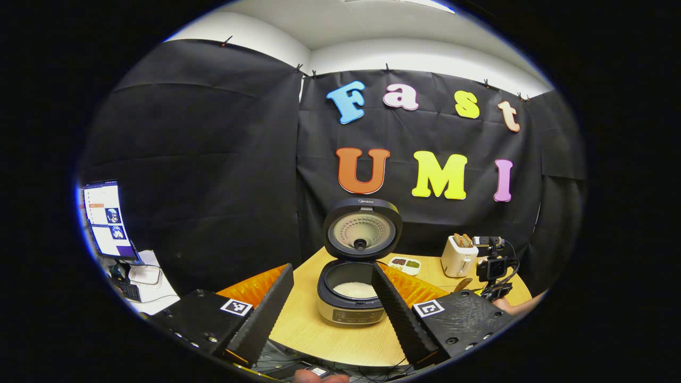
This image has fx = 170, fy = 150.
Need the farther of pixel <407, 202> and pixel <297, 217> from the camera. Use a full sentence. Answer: Ranking pixel <407, 202> and pixel <297, 217> by depth, the farther comes out as pixel <297, 217>.
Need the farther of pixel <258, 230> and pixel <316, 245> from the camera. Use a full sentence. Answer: Ranking pixel <258, 230> and pixel <316, 245> by depth, the farther comes out as pixel <316, 245>.
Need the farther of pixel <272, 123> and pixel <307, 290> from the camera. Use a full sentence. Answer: Ranking pixel <272, 123> and pixel <307, 290> by depth, the farther comes out as pixel <272, 123>.
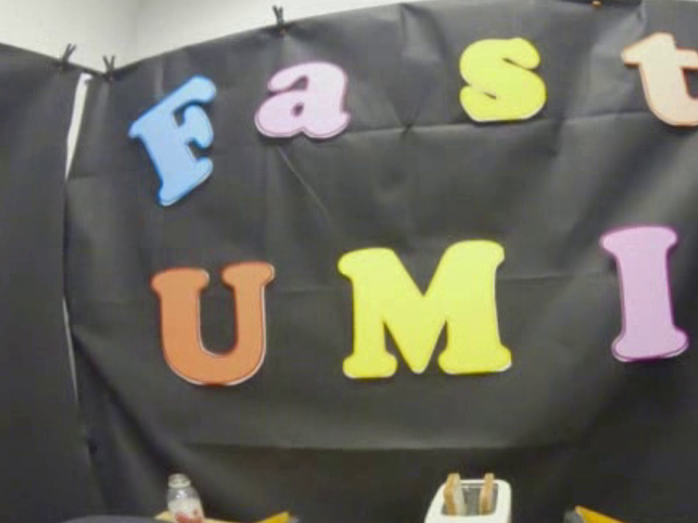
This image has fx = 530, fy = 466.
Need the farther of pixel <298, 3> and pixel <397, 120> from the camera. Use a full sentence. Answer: Ranking pixel <298, 3> and pixel <397, 120> by depth, the farther comes out as pixel <298, 3>.
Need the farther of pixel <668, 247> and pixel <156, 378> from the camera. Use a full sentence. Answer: Ranking pixel <668, 247> and pixel <156, 378> by depth, the farther comes out as pixel <156, 378>.
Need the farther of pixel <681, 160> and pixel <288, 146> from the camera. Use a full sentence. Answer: Ranking pixel <681, 160> and pixel <288, 146> by depth, the farther comes out as pixel <288, 146>.
